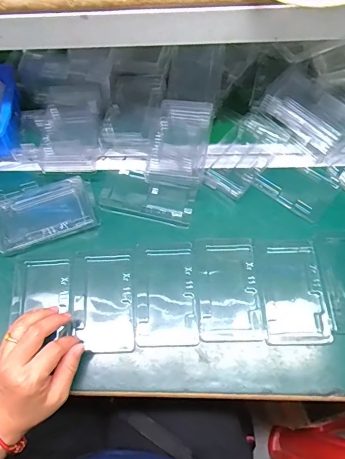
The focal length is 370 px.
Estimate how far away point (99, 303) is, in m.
0.454
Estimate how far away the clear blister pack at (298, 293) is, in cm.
45.3
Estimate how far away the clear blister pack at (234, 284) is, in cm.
45.9
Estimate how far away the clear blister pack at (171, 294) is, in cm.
46.0
